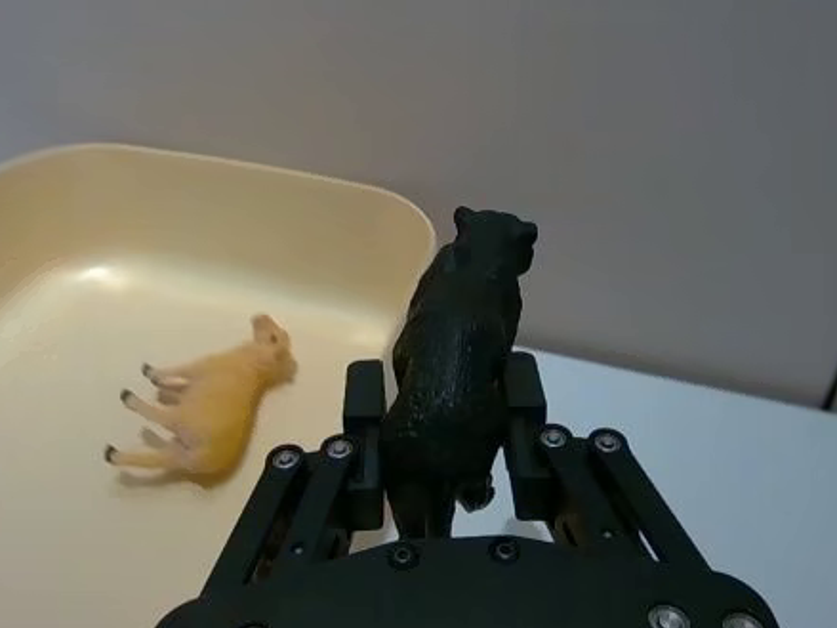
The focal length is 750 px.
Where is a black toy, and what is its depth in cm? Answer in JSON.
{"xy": [458, 348], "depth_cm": 15.6}
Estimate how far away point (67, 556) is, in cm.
30.0
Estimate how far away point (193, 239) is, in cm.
42.9
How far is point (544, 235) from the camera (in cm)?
37.1
